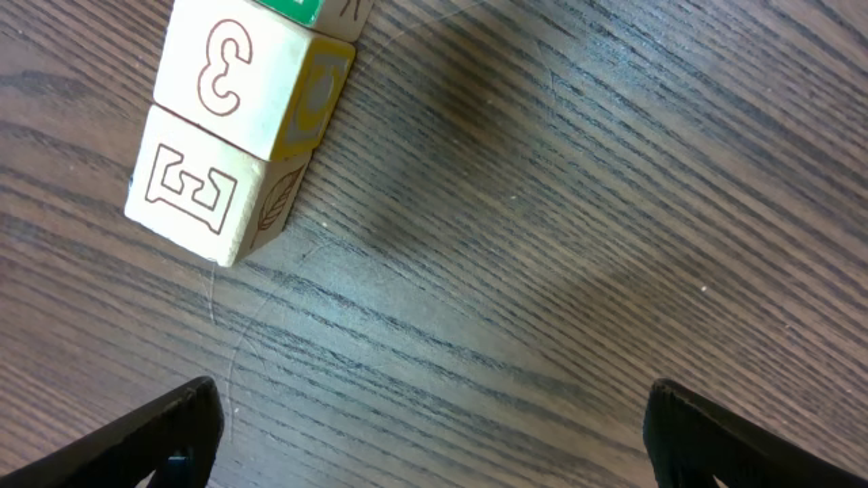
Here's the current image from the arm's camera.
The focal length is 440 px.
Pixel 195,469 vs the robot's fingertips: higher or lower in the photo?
Lower.
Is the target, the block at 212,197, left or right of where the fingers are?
Left.
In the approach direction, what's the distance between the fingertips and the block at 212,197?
2.6 cm.
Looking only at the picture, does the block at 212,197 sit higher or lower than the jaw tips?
Higher.
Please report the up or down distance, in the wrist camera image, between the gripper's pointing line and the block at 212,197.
Up by 3.8 cm.
